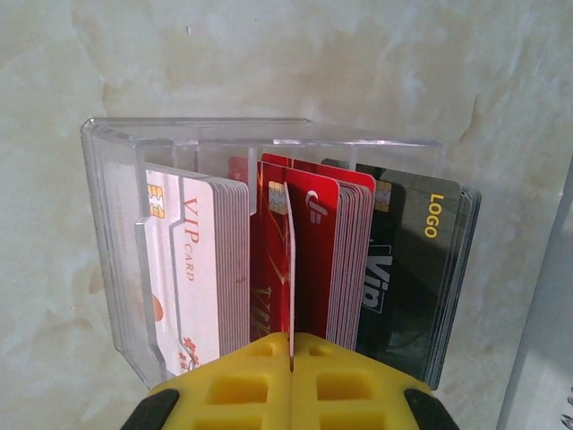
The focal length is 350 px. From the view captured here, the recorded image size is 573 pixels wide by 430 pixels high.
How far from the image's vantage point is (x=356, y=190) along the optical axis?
108 mm

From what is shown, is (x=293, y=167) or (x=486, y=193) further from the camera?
(x=486, y=193)

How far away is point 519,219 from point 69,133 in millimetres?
292

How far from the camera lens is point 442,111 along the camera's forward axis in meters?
0.20

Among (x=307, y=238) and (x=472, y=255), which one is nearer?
(x=307, y=238)

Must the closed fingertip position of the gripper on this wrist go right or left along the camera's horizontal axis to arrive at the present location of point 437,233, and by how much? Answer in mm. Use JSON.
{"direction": "right", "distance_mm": 51}

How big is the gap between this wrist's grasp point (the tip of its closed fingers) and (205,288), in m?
0.04

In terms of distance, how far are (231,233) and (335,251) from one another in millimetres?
34

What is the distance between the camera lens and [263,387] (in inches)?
2.71

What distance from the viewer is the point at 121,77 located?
0.13 meters

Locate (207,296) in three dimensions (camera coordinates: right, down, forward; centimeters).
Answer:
(-2.8, 2.7, 12.2)

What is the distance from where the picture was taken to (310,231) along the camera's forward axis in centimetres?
11.5

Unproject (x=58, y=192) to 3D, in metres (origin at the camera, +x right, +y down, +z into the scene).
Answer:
(-0.088, -0.010, 0.135)

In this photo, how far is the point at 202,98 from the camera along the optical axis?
14.5cm

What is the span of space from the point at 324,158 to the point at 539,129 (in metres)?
0.17

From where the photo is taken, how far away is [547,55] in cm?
21.9

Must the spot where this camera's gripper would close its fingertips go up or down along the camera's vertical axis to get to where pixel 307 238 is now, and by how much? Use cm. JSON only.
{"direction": "up", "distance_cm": 2.9}

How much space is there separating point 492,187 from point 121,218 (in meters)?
0.23

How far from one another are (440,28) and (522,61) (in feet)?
0.23

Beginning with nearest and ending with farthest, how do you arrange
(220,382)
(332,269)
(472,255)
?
(220,382) < (332,269) < (472,255)

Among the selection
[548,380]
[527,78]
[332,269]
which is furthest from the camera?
[548,380]

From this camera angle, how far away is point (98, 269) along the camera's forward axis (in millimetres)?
151

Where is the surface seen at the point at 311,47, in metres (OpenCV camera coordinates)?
(0.011, -0.076, 0.157)

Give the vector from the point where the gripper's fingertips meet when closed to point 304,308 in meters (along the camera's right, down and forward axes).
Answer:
(0.006, -0.004, 0.030)

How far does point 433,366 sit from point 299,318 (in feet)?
0.19

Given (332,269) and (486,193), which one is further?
(486,193)

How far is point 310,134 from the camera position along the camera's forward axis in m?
0.17
